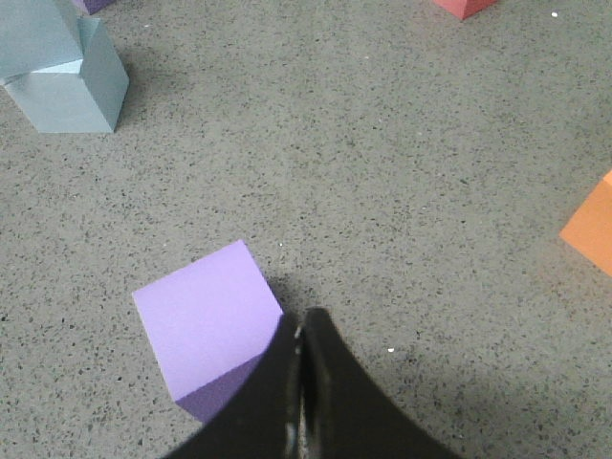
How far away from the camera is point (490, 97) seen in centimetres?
37.5

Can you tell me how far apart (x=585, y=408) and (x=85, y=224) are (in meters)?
0.325

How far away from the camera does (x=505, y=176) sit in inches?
13.16

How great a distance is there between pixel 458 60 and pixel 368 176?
0.145m

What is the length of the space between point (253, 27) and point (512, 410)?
367mm

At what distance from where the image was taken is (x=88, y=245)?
0.319 meters

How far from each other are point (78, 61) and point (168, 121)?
0.075 meters

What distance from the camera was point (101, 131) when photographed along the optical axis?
0.371m

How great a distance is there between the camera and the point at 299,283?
0.298m

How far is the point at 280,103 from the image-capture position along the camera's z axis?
381 millimetres

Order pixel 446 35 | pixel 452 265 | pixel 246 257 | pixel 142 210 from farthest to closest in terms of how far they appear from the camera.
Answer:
pixel 446 35 > pixel 142 210 > pixel 452 265 > pixel 246 257

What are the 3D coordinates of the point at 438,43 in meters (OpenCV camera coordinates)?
(0.118, -0.152, 0.411)

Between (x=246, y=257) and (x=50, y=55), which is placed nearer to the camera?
(x=246, y=257)

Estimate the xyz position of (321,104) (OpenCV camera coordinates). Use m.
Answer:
(0.015, -0.092, 0.379)

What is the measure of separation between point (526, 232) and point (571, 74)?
0.536 ft

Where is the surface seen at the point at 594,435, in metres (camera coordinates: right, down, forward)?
(0.151, 0.113, 0.245)

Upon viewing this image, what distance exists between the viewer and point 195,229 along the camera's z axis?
0.322 metres

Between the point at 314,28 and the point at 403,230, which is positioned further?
the point at 314,28

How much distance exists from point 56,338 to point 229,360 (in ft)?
0.442

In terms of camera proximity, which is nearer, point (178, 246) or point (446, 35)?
point (178, 246)

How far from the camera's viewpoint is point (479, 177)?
335 mm

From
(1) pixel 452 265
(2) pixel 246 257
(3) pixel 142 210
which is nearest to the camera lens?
(2) pixel 246 257

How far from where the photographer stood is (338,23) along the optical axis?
0.432m
